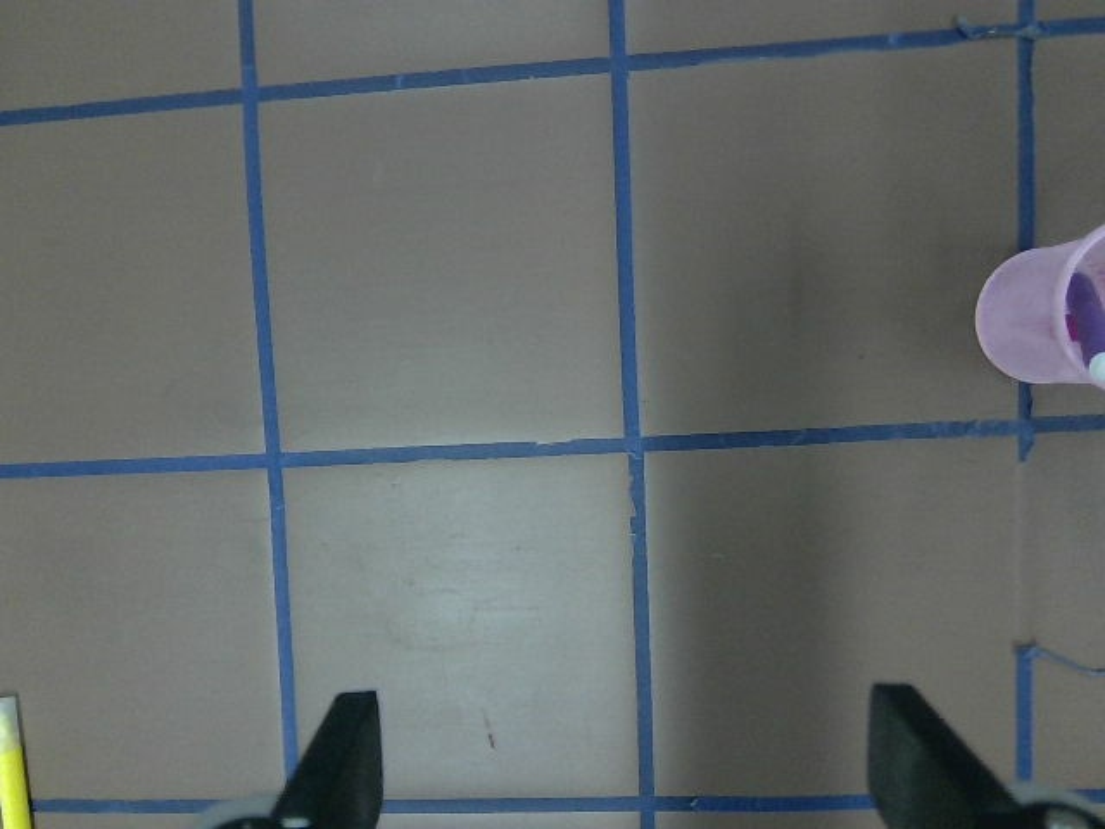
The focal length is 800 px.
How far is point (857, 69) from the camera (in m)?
0.49
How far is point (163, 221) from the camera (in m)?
0.54
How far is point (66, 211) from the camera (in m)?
0.54
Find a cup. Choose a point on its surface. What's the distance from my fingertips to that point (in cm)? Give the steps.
Where the fingertips would meet: at (619, 705), depth: about 16.0 cm
Cup: at (1028, 329), depth: about 43.1 cm
Forward = object depth - fingertip depth = 43.1 - 16.0 = 27.1 cm
Right of the fingertips: about 24.1 cm
Down from the fingertips: about -10.5 cm
Straight-line distance = sqrt(forward^2 + right^2 + down^2) = sqrt(27.1^2 + 24.1^2 + (-10.5)^2) = 37.8 cm
